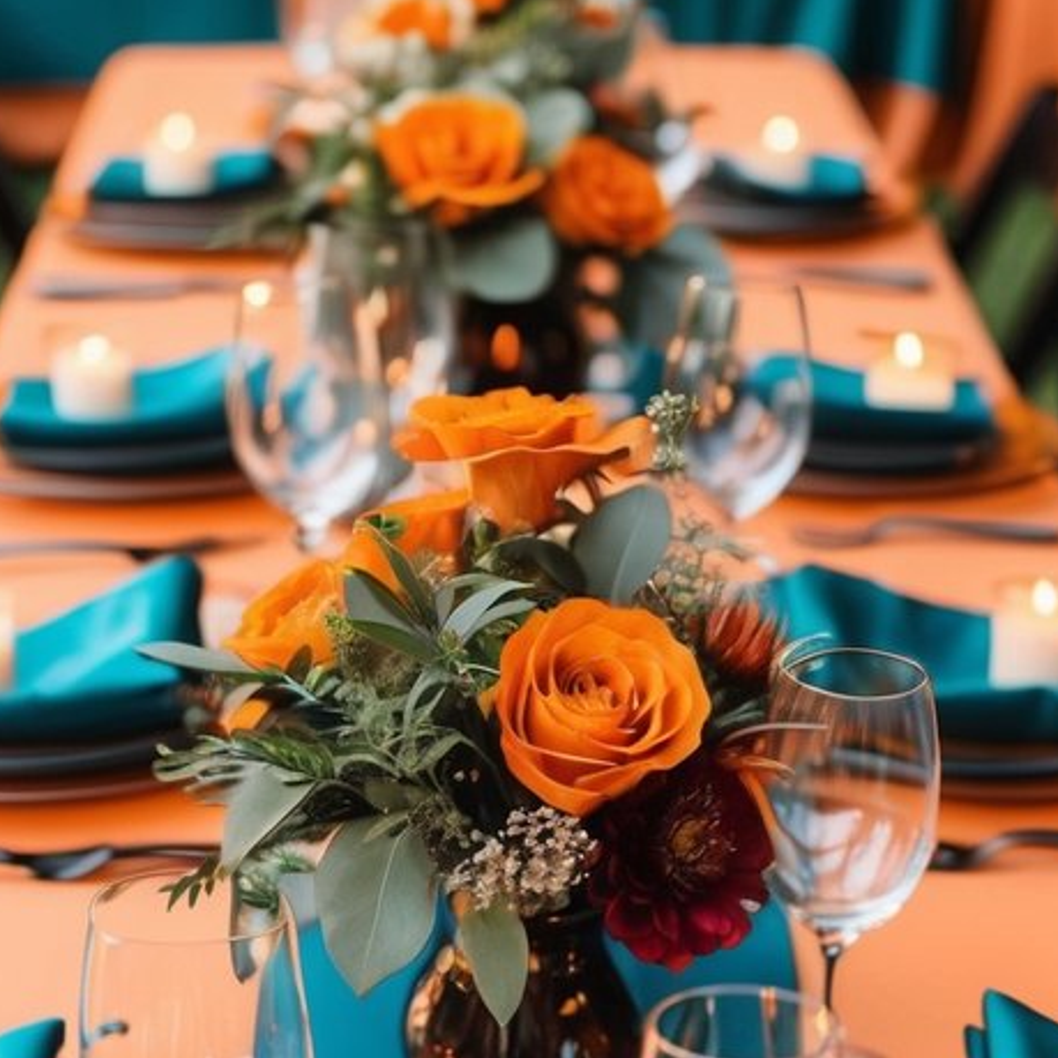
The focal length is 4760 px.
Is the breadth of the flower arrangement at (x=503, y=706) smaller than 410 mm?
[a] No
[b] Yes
b
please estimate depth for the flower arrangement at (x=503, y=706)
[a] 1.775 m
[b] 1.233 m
a
